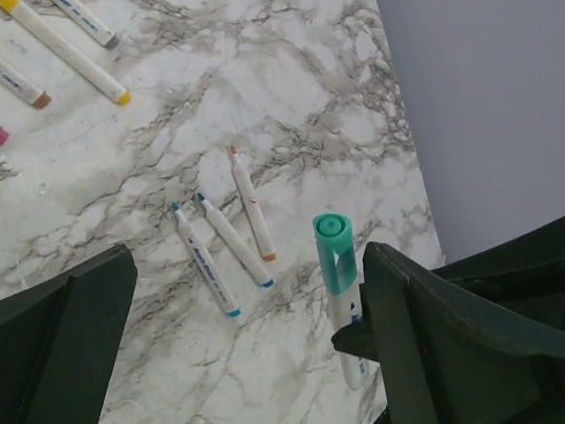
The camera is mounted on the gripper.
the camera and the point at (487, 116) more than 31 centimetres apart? Yep
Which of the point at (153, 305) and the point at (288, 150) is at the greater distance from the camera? The point at (288, 150)
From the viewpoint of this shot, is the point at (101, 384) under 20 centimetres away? Yep
